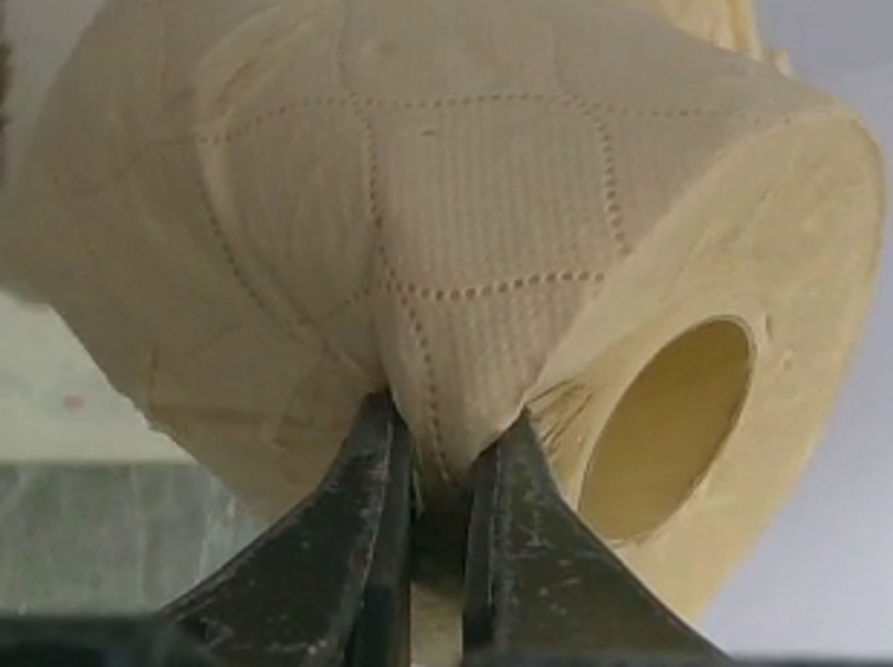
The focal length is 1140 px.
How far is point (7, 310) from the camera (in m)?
0.44
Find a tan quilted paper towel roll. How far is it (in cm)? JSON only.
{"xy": [348, 157], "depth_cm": 13.5}
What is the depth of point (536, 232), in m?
0.13
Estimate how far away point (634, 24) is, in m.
0.16
